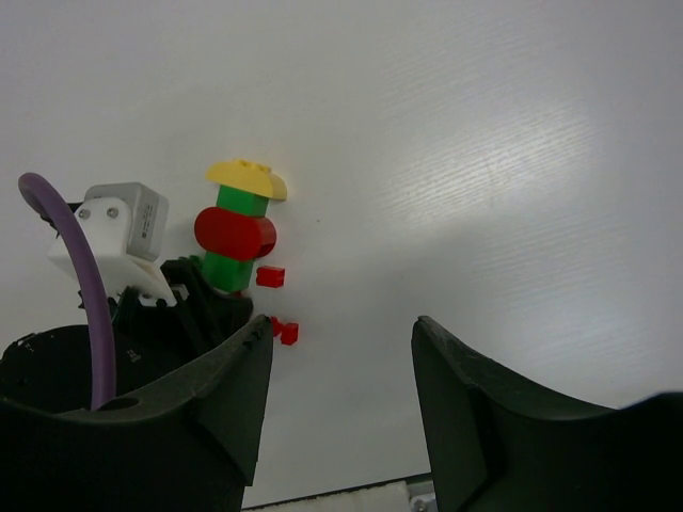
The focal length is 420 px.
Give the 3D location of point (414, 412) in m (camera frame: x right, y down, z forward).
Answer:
(0.058, 0.131, 0.357)

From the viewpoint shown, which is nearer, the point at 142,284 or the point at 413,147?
the point at 142,284

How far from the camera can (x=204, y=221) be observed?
350 millimetres

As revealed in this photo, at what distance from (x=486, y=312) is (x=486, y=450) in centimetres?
27.7

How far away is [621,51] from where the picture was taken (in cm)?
29.6

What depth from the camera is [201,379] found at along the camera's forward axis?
8.8 centimetres

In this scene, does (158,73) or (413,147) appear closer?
(413,147)

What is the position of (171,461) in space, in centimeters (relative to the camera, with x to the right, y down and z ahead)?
(-2.6, 3.0, 6.2)

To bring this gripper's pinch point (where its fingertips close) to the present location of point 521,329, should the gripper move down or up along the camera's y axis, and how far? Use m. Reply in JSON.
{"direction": "down", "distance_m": 0.032}

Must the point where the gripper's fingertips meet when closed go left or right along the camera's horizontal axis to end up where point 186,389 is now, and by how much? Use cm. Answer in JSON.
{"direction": "left", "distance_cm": 2.9}

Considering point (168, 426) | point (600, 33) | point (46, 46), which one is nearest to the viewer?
point (168, 426)

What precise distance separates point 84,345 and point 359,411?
0.248 metres

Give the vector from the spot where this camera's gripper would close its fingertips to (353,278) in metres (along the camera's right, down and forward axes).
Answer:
(0.008, -0.006, 0.209)

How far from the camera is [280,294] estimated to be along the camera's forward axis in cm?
37.4

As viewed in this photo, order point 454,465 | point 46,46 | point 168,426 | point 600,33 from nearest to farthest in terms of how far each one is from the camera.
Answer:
point 168,426
point 454,465
point 600,33
point 46,46

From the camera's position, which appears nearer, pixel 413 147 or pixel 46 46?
pixel 413 147

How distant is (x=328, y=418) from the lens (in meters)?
0.376

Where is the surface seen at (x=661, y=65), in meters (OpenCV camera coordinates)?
(0.221, -0.136, 0.292)

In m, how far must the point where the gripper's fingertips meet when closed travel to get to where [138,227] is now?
0.141

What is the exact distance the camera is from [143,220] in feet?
0.756

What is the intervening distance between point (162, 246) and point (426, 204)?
24.8 cm

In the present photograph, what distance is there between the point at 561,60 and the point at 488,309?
19.5 centimetres

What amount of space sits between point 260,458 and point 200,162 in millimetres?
282

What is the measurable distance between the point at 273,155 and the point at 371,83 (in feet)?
0.333

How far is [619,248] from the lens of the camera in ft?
1.014

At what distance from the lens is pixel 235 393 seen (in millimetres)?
97

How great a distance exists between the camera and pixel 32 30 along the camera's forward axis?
405mm
